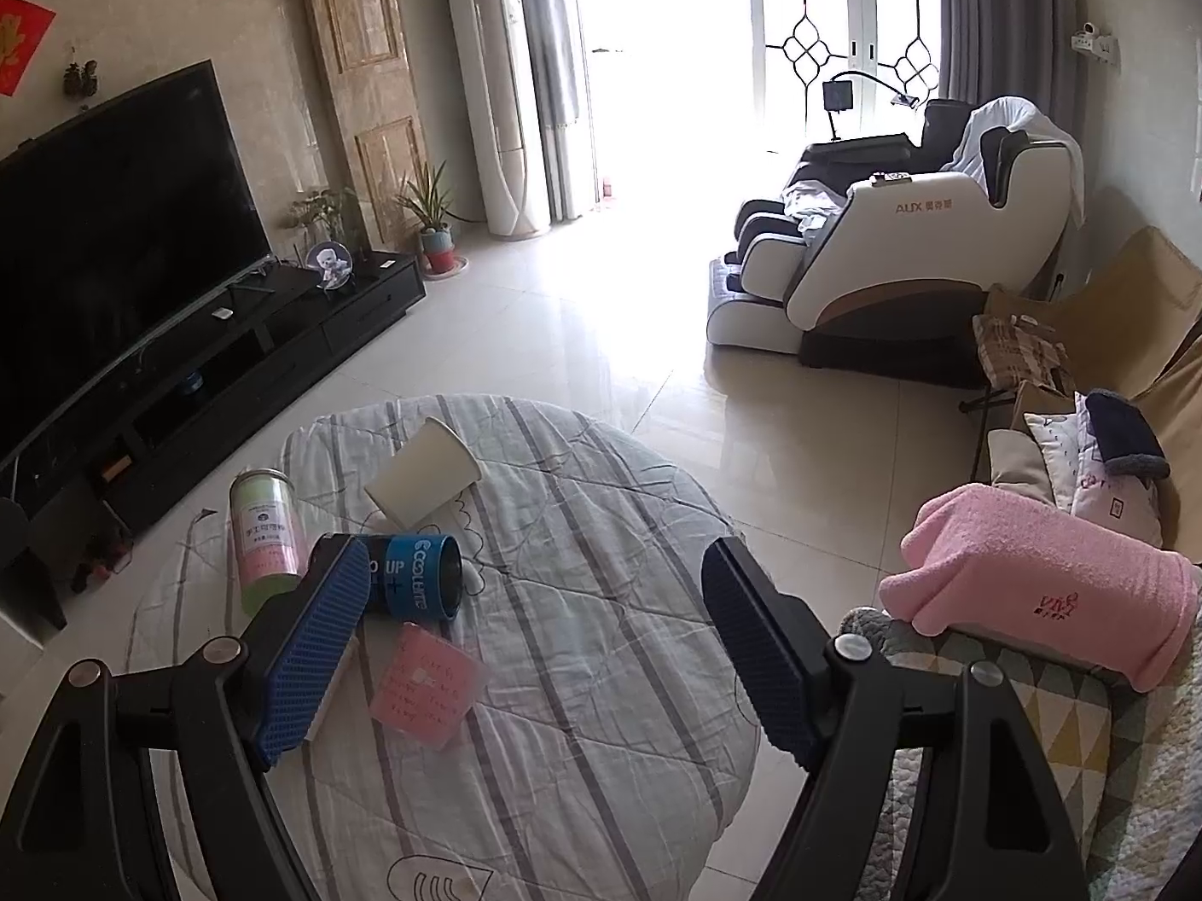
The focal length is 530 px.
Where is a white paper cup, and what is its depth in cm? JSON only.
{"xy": [436, 464], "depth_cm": 43.7}
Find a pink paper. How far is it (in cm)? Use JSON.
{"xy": [426, 691], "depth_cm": 28.4}
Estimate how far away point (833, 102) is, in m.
1.450
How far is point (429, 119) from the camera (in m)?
2.379
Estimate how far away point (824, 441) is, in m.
1.386
